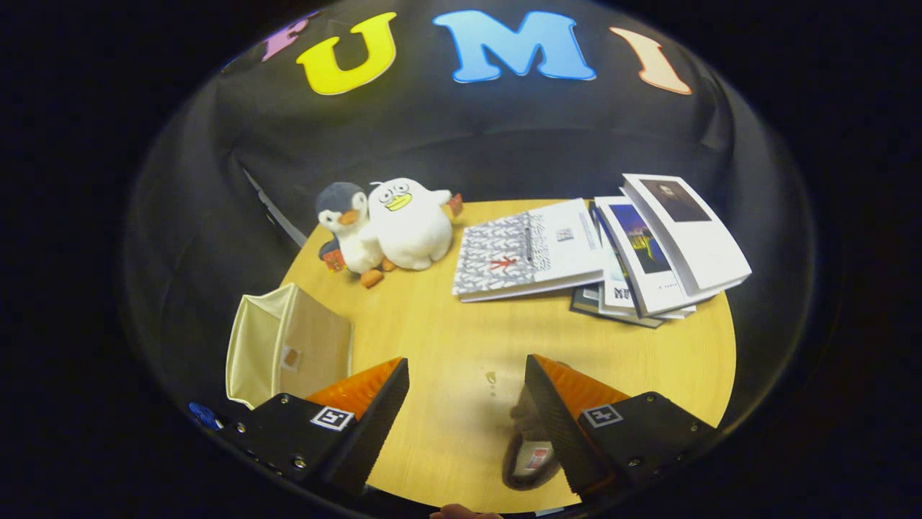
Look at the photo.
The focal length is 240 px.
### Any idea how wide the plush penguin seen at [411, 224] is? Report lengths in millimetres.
151 millimetres

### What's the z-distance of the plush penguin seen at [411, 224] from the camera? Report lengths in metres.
0.409 metres

